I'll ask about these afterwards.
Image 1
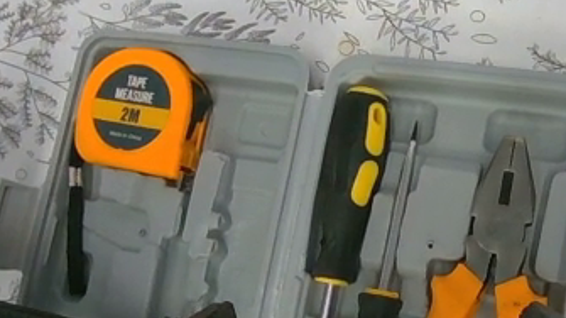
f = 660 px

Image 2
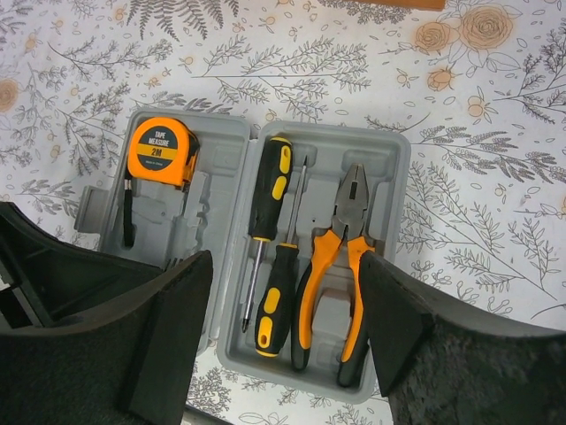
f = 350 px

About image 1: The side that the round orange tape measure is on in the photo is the left.
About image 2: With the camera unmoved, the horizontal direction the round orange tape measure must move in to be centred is right.
